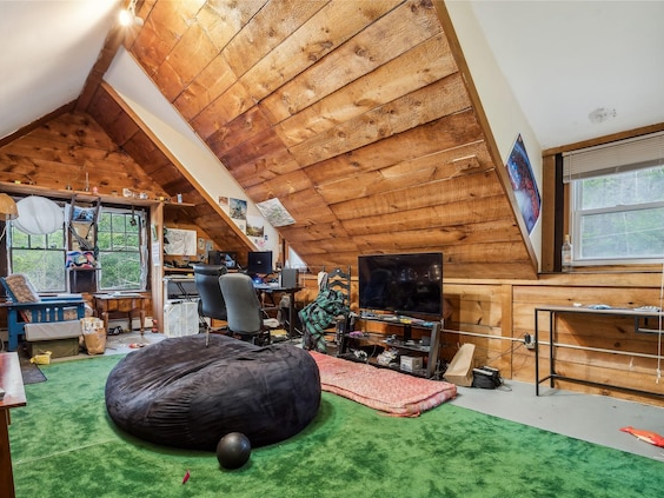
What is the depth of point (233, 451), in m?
1.742
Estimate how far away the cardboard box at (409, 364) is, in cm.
332.2
